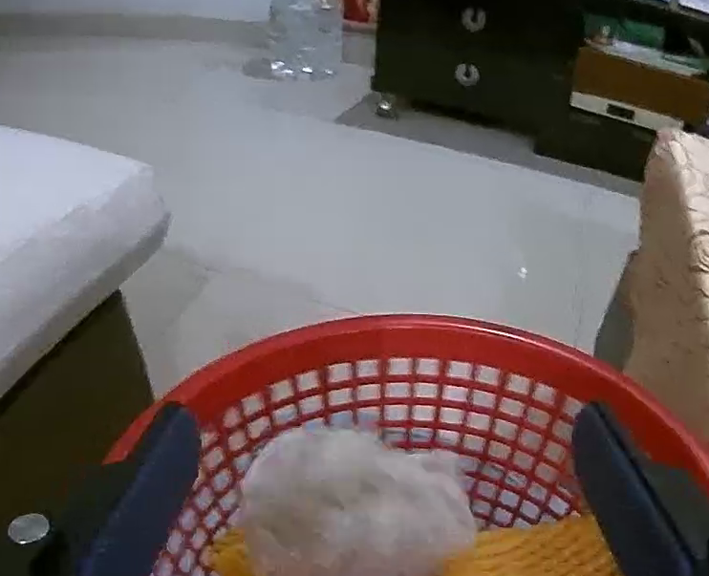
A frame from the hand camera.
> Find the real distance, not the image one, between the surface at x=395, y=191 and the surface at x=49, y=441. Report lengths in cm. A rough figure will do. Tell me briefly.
Best guess: 95 centimeters.
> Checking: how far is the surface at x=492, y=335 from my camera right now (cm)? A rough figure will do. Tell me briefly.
24 centimeters.
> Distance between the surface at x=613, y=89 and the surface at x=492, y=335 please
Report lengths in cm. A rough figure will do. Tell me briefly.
That's roughly 128 centimeters.
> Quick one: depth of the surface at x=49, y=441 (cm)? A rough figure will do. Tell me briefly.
Maybe 41 centimeters.
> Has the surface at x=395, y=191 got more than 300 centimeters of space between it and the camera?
No.
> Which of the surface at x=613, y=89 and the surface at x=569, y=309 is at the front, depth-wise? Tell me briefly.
Pretty sure it's the surface at x=569, y=309.
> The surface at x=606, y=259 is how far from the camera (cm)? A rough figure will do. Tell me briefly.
Around 108 centimeters.
